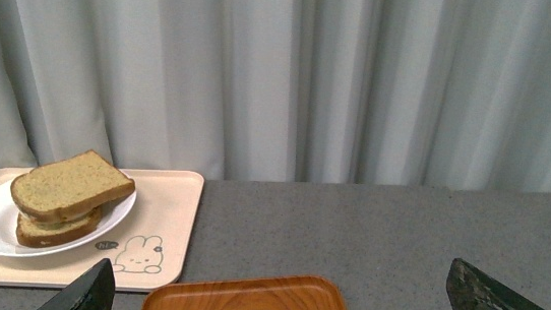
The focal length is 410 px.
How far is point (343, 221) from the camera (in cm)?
59.8
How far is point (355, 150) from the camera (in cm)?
68.0
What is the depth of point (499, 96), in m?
0.60
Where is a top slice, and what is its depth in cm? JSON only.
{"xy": [57, 192], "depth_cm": 52.4}
